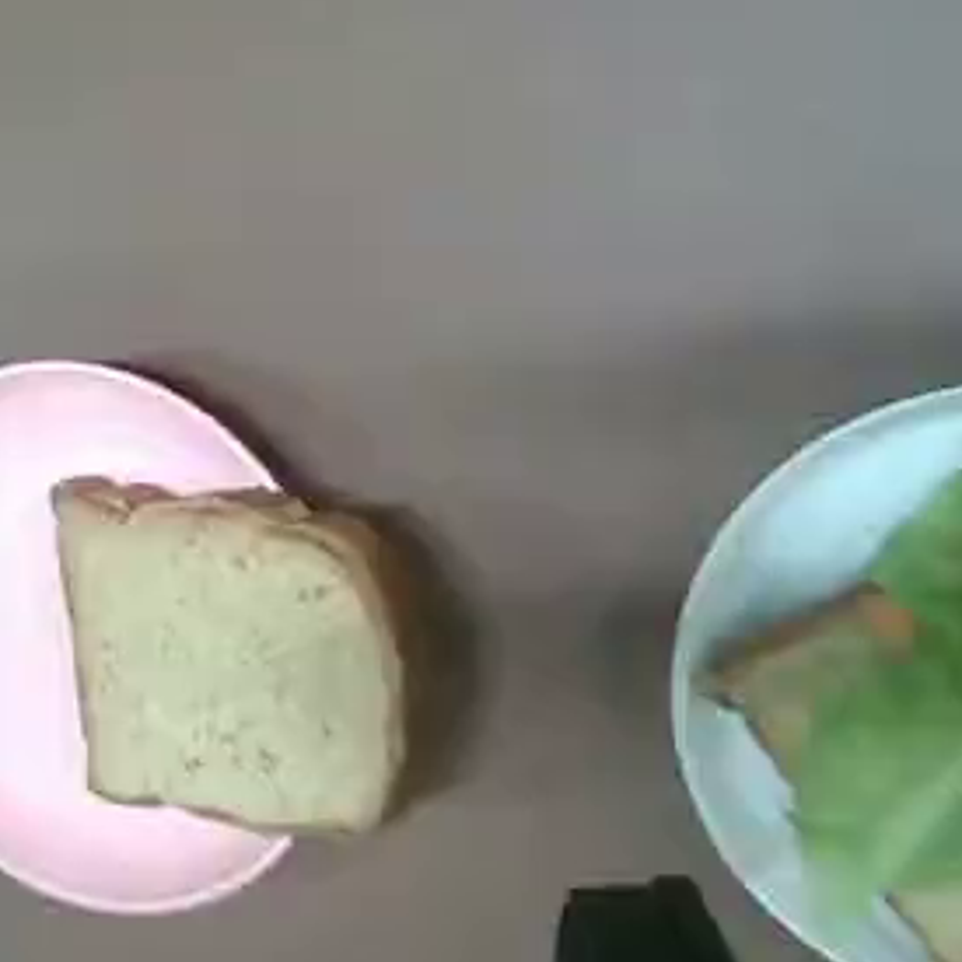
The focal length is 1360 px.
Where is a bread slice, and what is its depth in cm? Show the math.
Pixel: (232, 624)
Edges: (229, 494), (229, 820)
Size in the image = 820 - 494 = 326 px
Actual size ~ 10.7 cm
Depth = focal length * actual size / size in the image = 1360 * 10.7 / 326 = 44.6 cm
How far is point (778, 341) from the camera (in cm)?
39.2
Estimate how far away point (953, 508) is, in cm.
35.5
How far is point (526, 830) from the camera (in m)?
0.45
